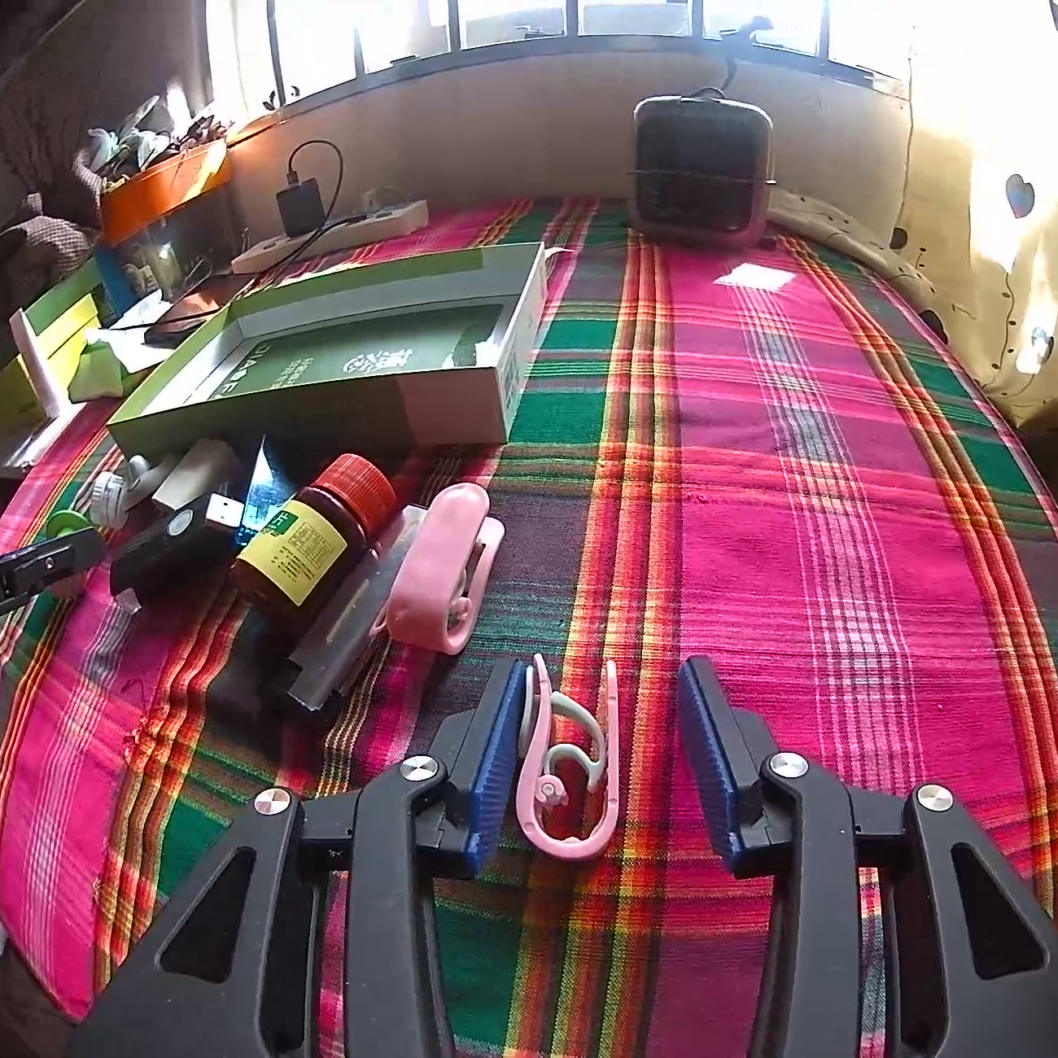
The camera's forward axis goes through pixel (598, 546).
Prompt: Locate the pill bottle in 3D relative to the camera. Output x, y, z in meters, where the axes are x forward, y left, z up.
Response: (0.128, 0.082, 0.001)

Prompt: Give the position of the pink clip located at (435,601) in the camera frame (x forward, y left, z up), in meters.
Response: (0.122, 0.041, -0.014)

